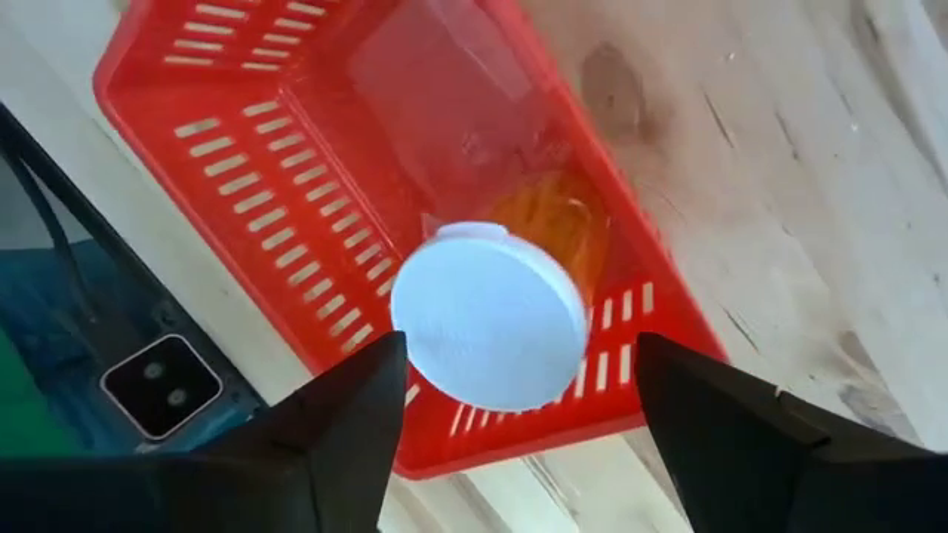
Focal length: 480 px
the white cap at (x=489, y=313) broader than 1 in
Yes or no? Yes.
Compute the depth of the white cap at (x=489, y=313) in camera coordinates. 105 mm.
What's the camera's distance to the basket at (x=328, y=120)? 176 mm.
